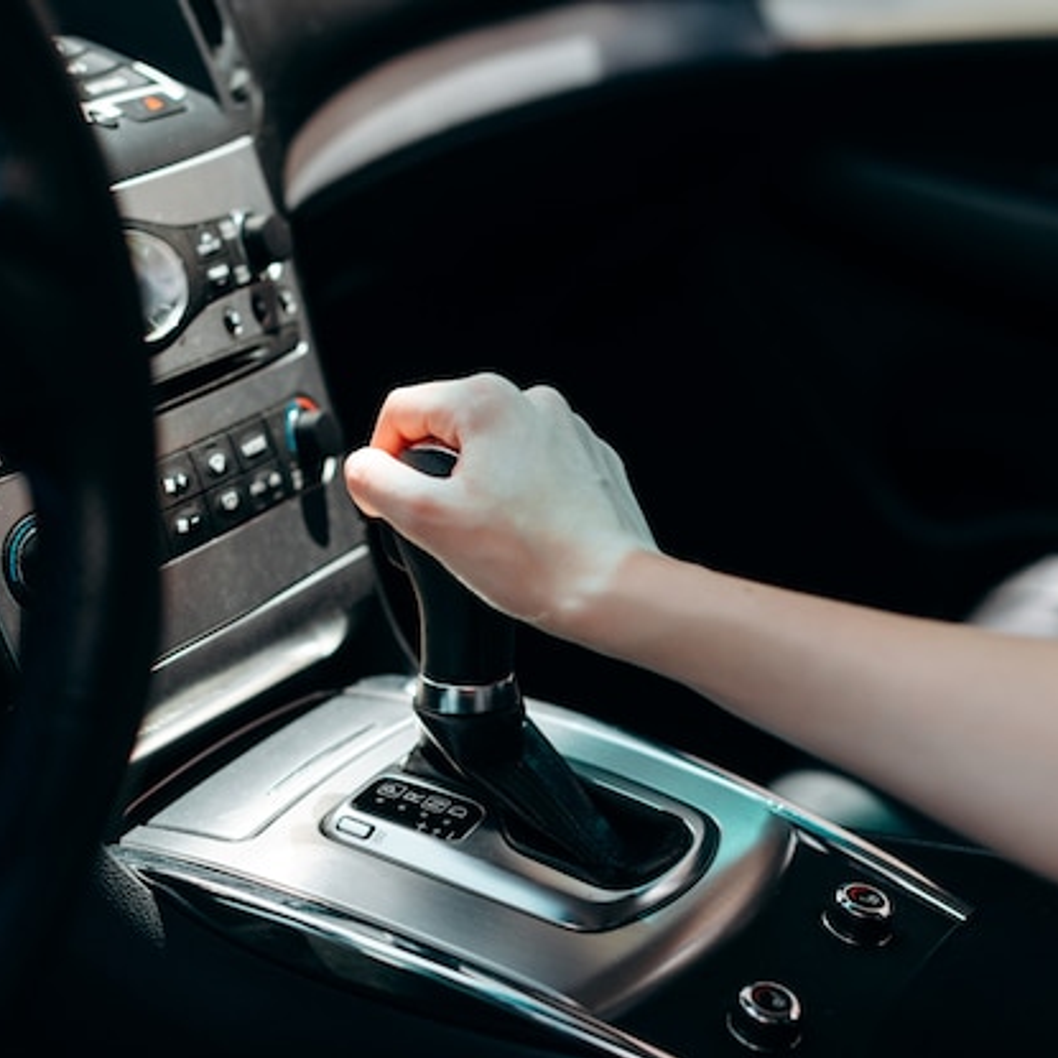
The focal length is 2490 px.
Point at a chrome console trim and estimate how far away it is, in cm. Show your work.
Position in the image: (478, 885)
Edge pixels: (133, 832), (959, 916)
Span in pixels = sqrt((959 - 133)^2 + (916 - 832)^2) = 830 px
Real span ≈ 30.9 cm
Distance = focal length * real span / span in pixels = 2490 * 30.9 / 830 = 92.7 cm
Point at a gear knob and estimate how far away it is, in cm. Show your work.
Position in the image: (452, 608)
Edge pixels: (406, 449), (480, 689)
Span in pixels = sqrt((480 - 406)^2 + (689 - 449)^2) = 251 px
Real span ≈ 9.2 cm
Distance = focal length * real span / span in pixels = 2490 * 9.2 / 251 = 91.3 cm
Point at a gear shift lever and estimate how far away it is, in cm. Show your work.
Position in the image: (508, 735)
Edge pixels: (406, 455), (615, 883)
Span in pixels = sqrt((615 - 406)^2 + (883 - 455)^2) = 476 px
Real span ≈ 17.7 cm
Distance = focal length * real span / span in pixels = 2490 * 17.7 / 476 = 92.6 cm
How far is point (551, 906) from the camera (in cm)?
90.5
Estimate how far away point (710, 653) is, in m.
0.788
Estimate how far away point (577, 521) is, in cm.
80.4
